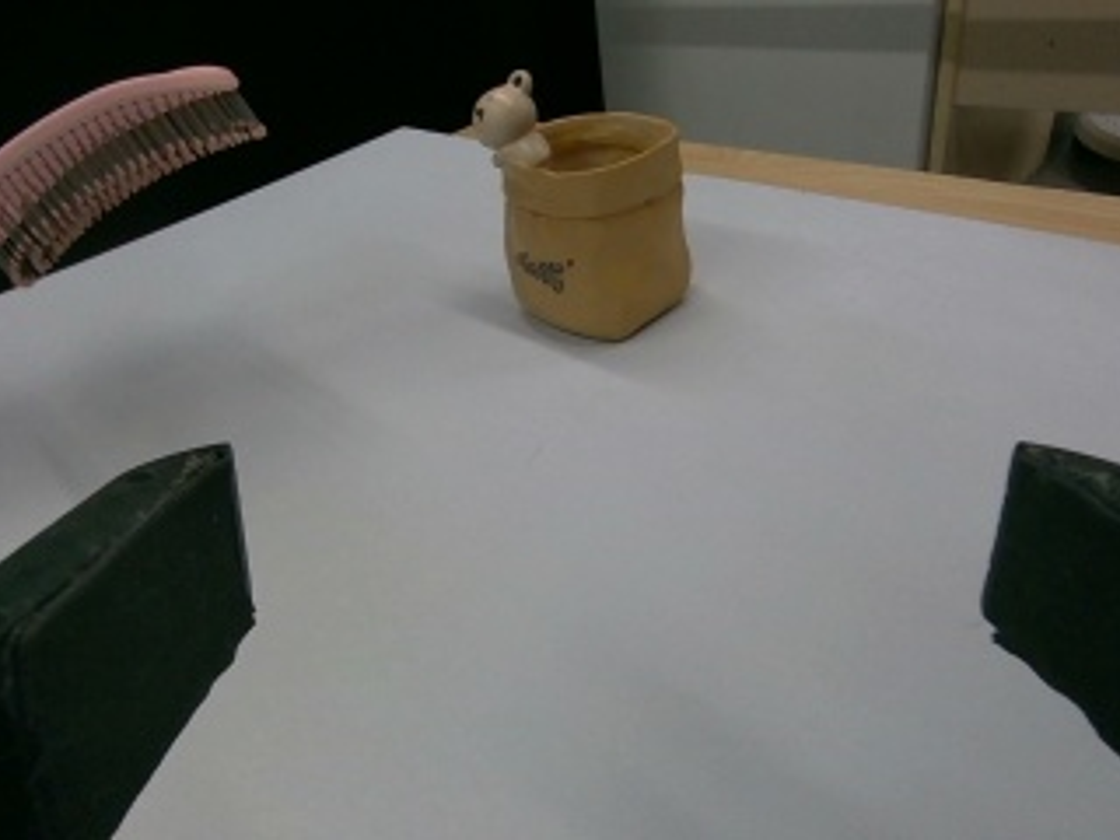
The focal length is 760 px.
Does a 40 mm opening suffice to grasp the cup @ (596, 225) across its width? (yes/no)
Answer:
no
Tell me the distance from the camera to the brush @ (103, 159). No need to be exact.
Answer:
280 mm
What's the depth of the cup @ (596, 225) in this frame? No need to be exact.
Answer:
299 mm
